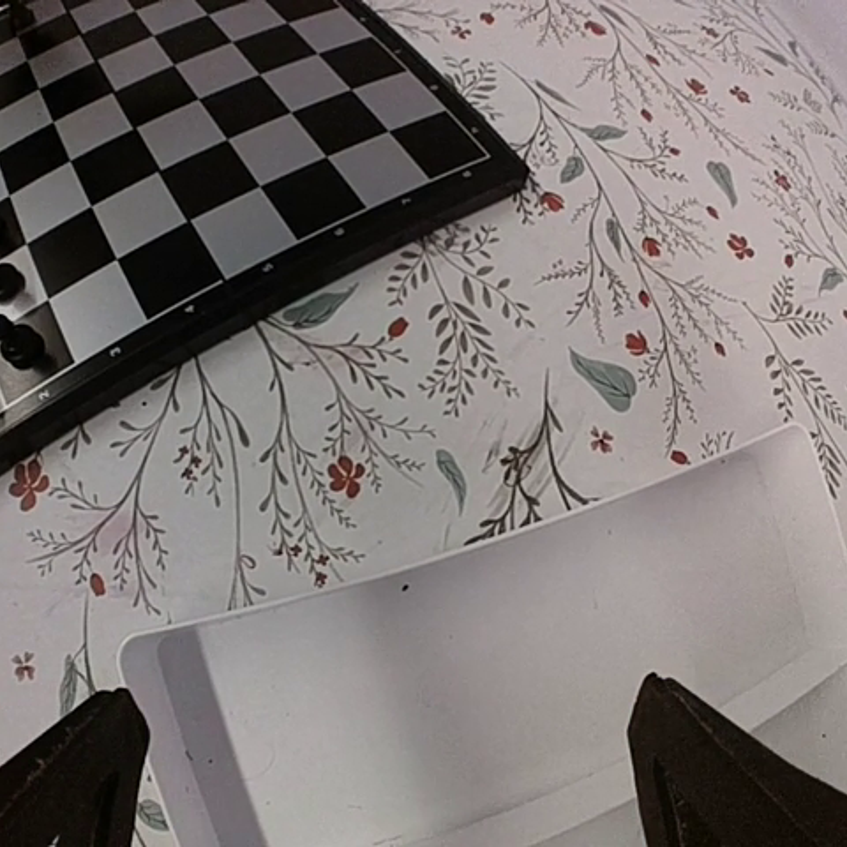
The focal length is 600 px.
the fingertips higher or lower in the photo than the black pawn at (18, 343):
lower
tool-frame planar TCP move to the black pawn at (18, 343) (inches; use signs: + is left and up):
[5.2, 1.2]
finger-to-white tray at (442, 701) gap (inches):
4.4
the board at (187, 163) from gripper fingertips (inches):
8.9
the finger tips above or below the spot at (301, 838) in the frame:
above
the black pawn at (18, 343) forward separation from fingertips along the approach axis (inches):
5.0
